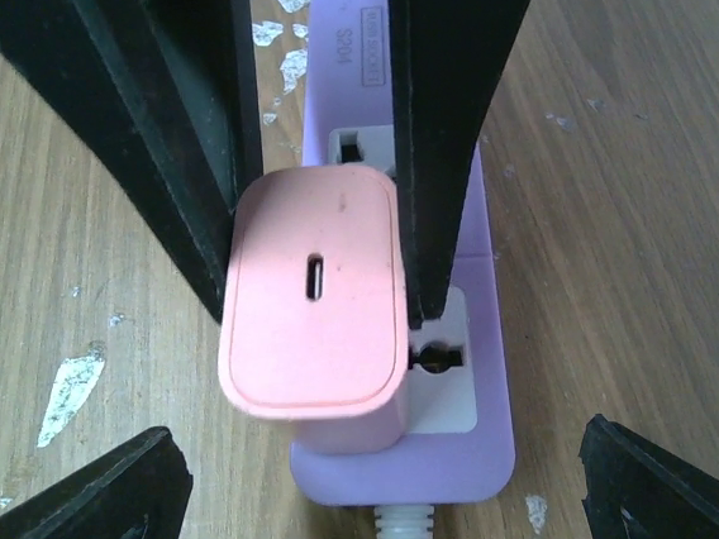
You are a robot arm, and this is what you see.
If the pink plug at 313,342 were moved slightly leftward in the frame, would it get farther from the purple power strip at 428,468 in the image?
Yes
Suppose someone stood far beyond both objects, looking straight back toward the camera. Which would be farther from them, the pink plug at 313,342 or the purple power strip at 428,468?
The pink plug
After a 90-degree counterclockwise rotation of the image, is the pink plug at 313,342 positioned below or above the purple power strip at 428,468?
Below
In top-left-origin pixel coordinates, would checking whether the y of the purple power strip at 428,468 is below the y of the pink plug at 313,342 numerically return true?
No
